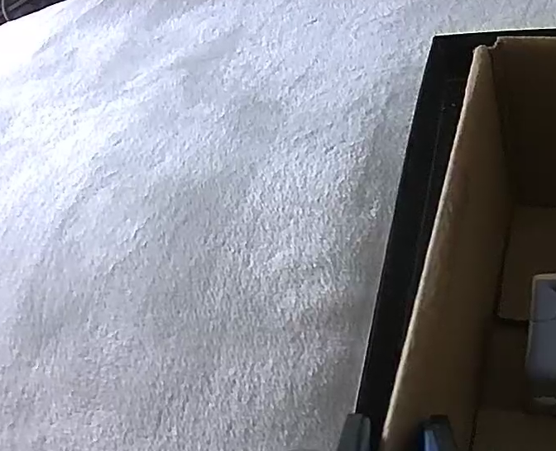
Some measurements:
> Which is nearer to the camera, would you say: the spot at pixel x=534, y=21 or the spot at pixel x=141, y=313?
The spot at pixel x=141, y=313, by the look of it.
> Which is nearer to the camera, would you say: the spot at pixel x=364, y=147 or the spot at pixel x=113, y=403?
The spot at pixel x=113, y=403, by the look of it.
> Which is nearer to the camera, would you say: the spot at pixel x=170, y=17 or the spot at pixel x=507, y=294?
The spot at pixel x=507, y=294, by the look of it.
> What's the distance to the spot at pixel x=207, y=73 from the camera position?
Close to 20.0 inches.
